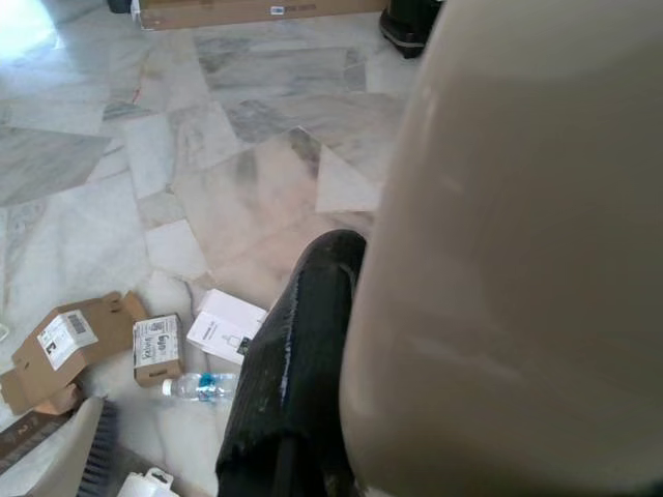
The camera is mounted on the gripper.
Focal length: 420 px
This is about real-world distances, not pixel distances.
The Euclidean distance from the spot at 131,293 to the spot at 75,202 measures 34 cm.
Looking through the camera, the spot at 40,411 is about 71 cm away.
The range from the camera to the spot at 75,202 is 103 cm.
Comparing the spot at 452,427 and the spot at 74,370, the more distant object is the spot at 74,370.
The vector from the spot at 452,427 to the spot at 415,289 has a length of 2 cm.
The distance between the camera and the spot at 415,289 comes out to 7 cm.
